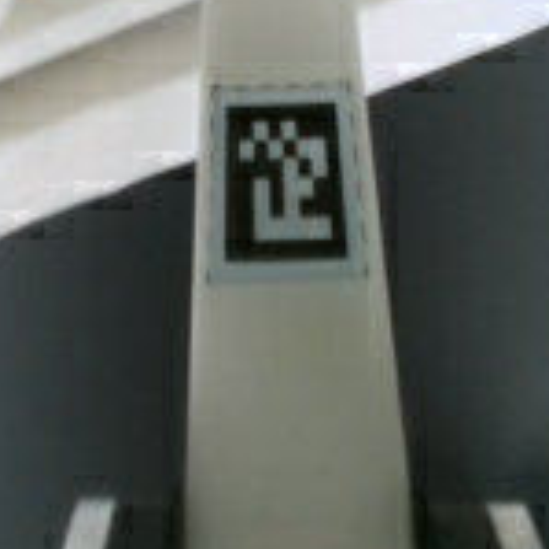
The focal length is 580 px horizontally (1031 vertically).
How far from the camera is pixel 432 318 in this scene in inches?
12.02

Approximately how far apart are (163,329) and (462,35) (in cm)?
15.6

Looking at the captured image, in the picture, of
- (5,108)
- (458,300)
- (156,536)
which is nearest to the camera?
(156,536)

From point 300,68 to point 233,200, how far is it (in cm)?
1.9

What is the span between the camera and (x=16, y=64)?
0.193 metres

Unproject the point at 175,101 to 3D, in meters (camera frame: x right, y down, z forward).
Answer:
(-0.035, -0.035, 0.204)

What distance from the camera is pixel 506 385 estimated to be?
1.095ft

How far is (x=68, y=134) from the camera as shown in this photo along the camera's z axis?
20.3 centimetres

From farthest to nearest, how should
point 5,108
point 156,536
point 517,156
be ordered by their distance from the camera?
point 517,156, point 5,108, point 156,536

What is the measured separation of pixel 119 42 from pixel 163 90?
0.082ft

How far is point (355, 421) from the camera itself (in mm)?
81

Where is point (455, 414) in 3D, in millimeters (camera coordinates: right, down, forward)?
(103, 45, 338)

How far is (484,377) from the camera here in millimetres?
328

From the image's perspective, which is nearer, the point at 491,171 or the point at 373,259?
the point at 373,259

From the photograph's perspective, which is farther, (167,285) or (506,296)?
(506,296)

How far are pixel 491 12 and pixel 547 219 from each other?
4.09 inches

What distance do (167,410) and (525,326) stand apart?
0.192 meters

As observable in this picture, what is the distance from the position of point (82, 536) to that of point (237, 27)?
5.3 cm

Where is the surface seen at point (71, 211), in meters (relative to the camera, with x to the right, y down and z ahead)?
(-0.088, -0.015, 0.250)

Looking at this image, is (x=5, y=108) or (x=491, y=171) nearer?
(x=5, y=108)

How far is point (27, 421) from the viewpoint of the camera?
295mm

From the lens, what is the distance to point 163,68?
0.206 m

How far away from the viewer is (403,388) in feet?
1.059
